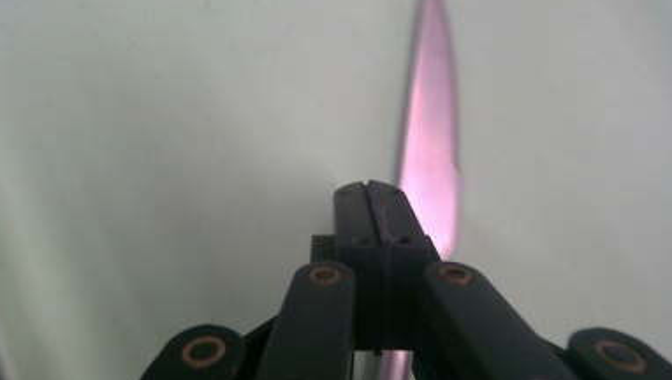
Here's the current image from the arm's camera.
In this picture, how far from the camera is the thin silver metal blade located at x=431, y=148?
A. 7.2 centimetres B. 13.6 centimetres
B. 13.6 centimetres
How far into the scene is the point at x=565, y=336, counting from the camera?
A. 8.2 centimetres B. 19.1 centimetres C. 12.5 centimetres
C. 12.5 centimetres
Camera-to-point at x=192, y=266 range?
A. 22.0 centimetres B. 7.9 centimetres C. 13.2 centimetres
C. 13.2 centimetres
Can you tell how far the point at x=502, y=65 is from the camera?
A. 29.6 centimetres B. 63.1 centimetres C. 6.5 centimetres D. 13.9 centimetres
D. 13.9 centimetres
